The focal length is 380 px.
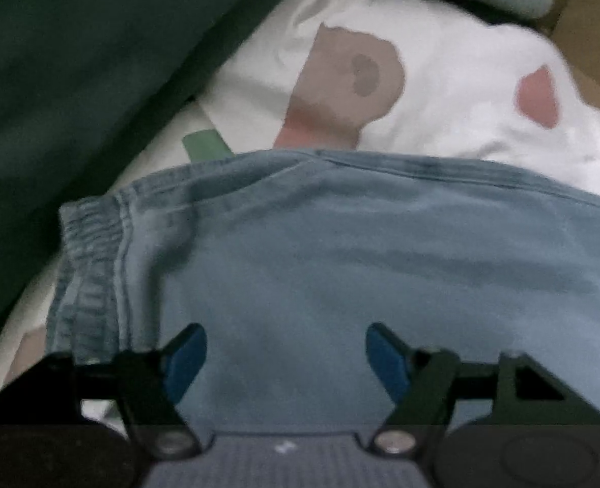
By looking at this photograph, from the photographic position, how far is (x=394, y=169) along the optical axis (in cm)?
23.0

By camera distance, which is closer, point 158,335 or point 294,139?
point 158,335

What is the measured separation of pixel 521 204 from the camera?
0.223 meters

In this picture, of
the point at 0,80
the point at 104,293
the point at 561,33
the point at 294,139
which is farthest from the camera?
the point at 561,33

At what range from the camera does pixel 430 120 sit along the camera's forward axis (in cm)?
23.5

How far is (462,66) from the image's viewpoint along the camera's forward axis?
23.5 cm

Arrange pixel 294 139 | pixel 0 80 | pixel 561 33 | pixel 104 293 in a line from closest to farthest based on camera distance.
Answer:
pixel 0 80 < pixel 104 293 < pixel 294 139 < pixel 561 33

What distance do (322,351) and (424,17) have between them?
0.256 m

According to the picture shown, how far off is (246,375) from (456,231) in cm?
14.7

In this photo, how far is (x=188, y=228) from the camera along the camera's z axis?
201 mm

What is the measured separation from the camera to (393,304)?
0.196m

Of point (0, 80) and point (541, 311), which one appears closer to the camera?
point (0, 80)

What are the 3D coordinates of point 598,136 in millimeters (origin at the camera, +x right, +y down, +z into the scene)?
(282, -96, 255)

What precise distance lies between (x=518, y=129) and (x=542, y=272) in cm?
10.7

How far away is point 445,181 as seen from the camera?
23.0 centimetres

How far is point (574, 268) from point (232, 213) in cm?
23.5

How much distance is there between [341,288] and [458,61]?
7.46 inches

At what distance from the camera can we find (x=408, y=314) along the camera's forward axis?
194mm

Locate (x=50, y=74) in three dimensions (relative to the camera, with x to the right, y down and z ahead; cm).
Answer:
(-12.9, -8.7, 14.6)

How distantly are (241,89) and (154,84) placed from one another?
6.6 centimetres

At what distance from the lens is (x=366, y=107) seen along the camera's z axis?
0.237 metres

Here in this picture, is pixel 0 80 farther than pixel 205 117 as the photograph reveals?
No

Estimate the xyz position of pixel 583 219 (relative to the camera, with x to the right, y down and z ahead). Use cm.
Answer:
(21.6, -1.6, 22.2)
